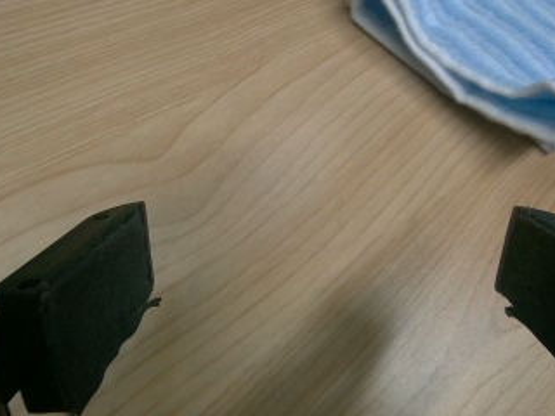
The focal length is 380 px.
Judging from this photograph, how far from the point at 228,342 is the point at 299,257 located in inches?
1.34

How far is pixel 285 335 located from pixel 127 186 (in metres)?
0.070

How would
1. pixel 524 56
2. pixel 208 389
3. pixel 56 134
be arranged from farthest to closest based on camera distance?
1. pixel 524 56
2. pixel 56 134
3. pixel 208 389

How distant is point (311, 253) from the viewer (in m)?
0.123

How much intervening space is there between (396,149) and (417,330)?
0.068 metres

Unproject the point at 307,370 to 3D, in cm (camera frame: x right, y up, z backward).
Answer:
(0.9, -4.7, -10.8)

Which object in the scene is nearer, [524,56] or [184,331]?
[184,331]

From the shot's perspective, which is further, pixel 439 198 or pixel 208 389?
pixel 439 198

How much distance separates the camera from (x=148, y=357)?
103mm

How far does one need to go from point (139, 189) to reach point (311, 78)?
0.081 m

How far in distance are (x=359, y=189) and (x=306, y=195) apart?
2.0 centimetres

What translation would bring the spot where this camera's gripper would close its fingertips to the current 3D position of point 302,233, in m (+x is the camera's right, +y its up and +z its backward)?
(-0.005, -0.002, -0.013)

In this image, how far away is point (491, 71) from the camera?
0.173 metres

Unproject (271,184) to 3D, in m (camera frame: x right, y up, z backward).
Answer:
(-0.002, 0.008, -0.132)

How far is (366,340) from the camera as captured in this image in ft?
0.376

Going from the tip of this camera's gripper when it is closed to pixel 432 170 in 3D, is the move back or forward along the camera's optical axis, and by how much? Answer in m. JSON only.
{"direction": "forward", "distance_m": 0.034}

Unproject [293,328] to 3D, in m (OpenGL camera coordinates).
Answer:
(0.005, -0.036, -0.113)

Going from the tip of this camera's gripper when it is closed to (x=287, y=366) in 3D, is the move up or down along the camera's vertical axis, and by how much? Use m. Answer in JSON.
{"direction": "down", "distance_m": 0.039}

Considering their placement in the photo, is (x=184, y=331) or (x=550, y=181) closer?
(x=184, y=331)

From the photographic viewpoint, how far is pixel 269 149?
13.7 cm

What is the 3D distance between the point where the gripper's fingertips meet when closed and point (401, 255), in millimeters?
34

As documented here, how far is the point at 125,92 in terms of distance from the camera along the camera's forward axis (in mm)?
140

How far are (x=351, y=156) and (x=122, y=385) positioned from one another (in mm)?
104

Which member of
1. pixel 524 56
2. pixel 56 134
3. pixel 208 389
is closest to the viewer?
pixel 208 389

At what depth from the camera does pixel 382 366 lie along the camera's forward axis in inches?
4.40

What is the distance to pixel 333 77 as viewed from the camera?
157 millimetres

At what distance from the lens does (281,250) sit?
122mm
